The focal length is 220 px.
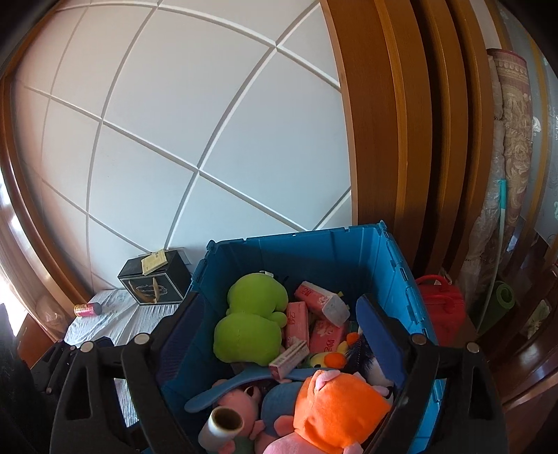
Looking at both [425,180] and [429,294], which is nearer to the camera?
[425,180]

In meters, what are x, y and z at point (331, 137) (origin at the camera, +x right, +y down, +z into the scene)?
(0.146, -0.277, 0.544)

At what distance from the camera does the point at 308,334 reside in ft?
1.489

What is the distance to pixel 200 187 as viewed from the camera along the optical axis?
62.5cm

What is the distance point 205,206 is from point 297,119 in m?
0.389

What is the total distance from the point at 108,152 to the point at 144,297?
0.582 meters

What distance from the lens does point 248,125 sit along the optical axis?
524 mm

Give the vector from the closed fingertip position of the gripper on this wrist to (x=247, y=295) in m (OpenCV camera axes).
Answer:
(-0.064, 0.082, 0.294)

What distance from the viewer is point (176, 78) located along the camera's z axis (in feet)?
1.396

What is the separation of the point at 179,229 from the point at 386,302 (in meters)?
0.678

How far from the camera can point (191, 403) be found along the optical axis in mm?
252

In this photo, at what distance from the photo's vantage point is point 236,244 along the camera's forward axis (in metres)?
0.504

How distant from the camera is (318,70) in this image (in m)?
0.432

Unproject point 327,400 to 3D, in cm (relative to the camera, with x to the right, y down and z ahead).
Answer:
(5.6, 19.0, 19.3)

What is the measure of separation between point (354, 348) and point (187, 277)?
674mm

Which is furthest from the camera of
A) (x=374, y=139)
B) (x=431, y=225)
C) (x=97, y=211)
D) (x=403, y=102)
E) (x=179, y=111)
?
(x=97, y=211)

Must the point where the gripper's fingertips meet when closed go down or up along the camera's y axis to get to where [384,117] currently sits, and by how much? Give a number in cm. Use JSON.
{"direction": "up", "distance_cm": 31.6}

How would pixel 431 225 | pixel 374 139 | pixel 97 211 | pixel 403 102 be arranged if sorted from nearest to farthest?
1. pixel 403 102
2. pixel 374 139
3. pixel 431 225
4. pixel 97 211

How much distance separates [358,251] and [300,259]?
0.459ft

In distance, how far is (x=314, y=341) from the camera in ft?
1.528

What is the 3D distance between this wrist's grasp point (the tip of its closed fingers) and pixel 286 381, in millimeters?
264

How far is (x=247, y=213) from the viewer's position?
0.679 m

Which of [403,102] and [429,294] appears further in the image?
[429,294]

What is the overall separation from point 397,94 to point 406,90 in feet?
0.108

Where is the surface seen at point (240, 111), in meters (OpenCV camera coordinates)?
(-0.103, -0.335, 0.499)

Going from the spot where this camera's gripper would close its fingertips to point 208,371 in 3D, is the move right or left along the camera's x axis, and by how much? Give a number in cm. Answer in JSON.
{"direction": "left", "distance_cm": 13.9}

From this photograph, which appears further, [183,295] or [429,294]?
[183,295]
